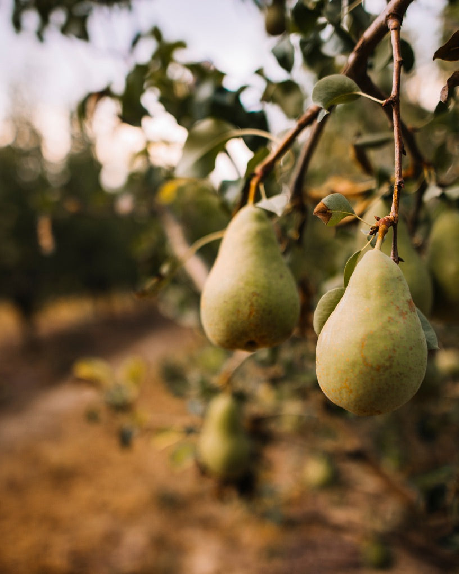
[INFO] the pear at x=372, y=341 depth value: 13 inches
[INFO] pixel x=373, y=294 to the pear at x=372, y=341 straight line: 1 inch
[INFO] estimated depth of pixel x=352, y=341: 13 inches
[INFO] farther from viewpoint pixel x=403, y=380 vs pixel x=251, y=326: pixel x=251, y=326
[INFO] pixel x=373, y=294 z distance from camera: 13 inches
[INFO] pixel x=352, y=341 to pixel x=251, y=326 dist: 4 inches
